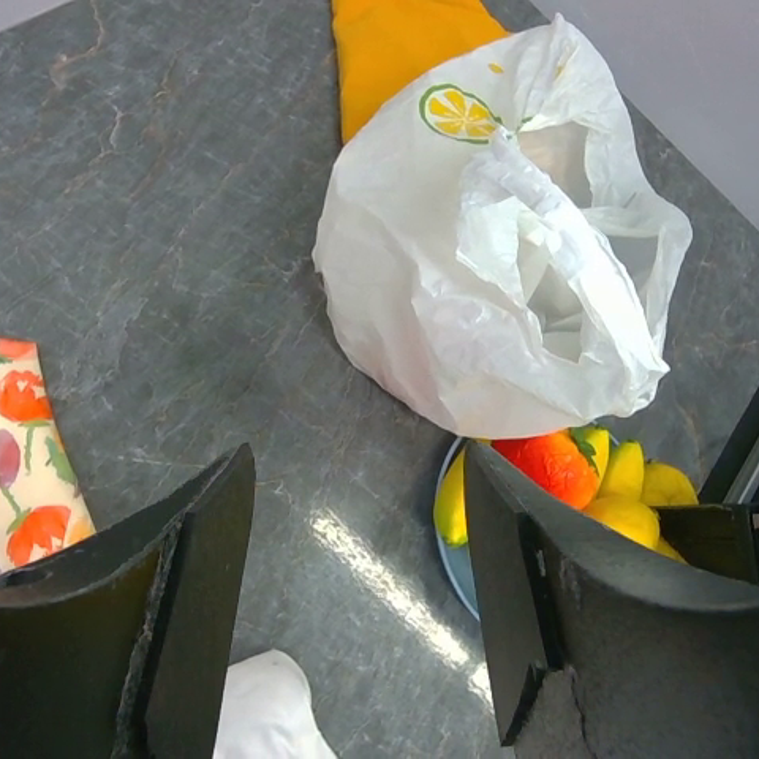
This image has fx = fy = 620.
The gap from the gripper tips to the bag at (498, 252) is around 0.180 meters.
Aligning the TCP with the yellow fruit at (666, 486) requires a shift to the right.
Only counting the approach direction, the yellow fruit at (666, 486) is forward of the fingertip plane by 0.159 meters.
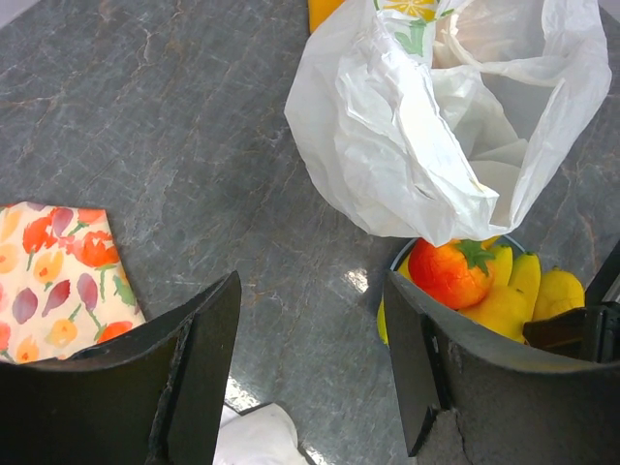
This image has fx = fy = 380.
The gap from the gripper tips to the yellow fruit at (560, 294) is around 0.338 meters.
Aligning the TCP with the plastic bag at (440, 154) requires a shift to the right.
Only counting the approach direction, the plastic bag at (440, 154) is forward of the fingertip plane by 0.065 meters.
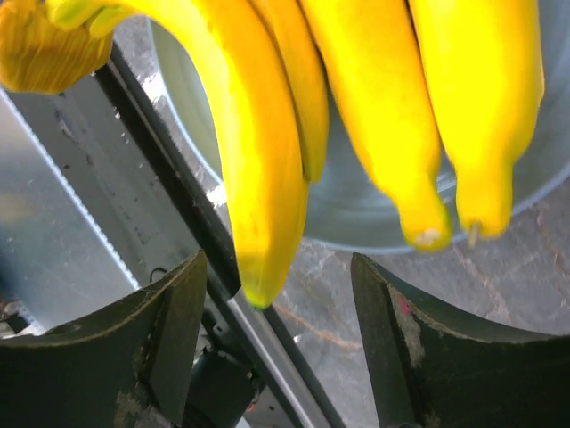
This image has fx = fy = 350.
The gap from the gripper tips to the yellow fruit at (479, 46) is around 0.103 meters.
